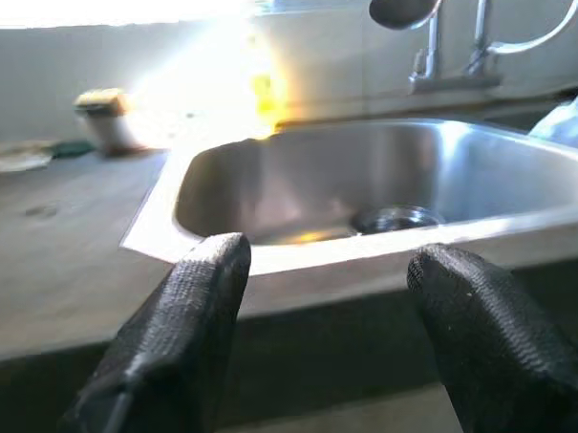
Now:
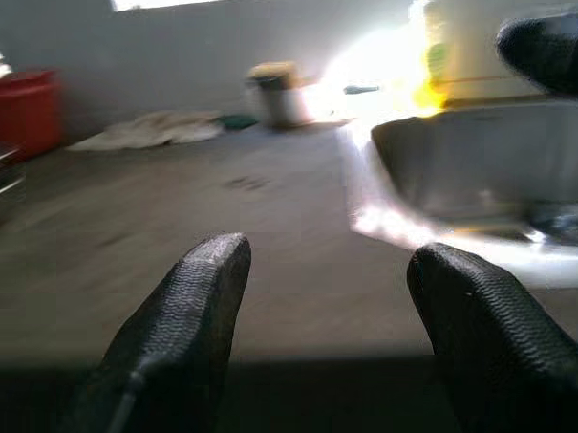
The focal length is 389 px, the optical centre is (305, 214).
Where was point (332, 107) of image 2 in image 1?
[172, 131]
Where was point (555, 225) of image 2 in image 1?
[379, 226]
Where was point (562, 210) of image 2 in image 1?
[381, 213]
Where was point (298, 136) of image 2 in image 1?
[130, 161]
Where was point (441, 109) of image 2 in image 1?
[274, 130]
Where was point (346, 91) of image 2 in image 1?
[188, 115]
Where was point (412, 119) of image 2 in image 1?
[245, 141]
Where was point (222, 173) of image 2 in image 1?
[27, 202]
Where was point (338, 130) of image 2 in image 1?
[169, 154]
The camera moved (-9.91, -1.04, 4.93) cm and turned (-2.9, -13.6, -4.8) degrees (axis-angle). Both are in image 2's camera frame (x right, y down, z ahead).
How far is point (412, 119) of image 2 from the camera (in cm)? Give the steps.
Same point in image 1: (245, 141)
Lens distortion: small
Without the rotation = (245, 141) rotated by (2.9, 13.6, 4.8) degrees = (345, 120)
Parallax in x = 345 - 412 = -67 px
Pixels from centre = 345 - 305 = 40 px
Depth = (focal length * move right - pixels from centre * move ahead) / parallax = (389 * (-9.91) - 40 * 4.93) / (-67) = (-3854.99 - 197.2) / (-67) = -4052.19 / (-67) = 60.5 cm
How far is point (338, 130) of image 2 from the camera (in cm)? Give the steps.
Same point in image 1: (169, 154)
Lens distortion: small
Without the rotation = (169, 154) rotated by (2.9, 13.6, 4.8) degrees = (271, 130)
Parallax in x = 271 - 338 = -67 px
Pixels from centre = 271 - 305 = -34 px
Depth = (focal length * move right - pixels from centre * move ahead) / parallax = (389 * (-9.91) - (-34) * 4.93) / (-67) = (-3854.99 - (-167.62)) / (-67) = -3687.37 / (-67) = 55.0 cm
